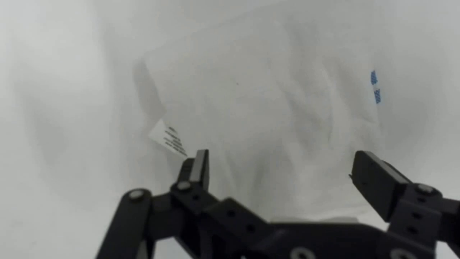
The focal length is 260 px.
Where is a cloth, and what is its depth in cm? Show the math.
Position in the image: (262, 85)
Endpoints: (165, 118), (376, 105)
Size in pixels = sqrt((376 - 165)^2 + (118 - 105)^2) = 211 px
True size: about 17.1 cm
Distance from the camera = focal length * true size / size in pixels = 260 * 17.1 / 211 = 21.1 cm
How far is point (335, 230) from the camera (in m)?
0.093
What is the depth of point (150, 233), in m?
0.102
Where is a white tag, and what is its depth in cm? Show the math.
Position in the image: (163, 134)
Endpoints: (154, 127), (185, 149)
Size in pixels = sqrt((185 - 154)^2 + (149 - 127)^2) = 38 px
True size: about 3.2 cm
Distance from the camera = focal length * true size / size in pixels = 260 * 3.2 / 38 = 21.9 cm
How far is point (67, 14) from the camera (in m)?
0.198
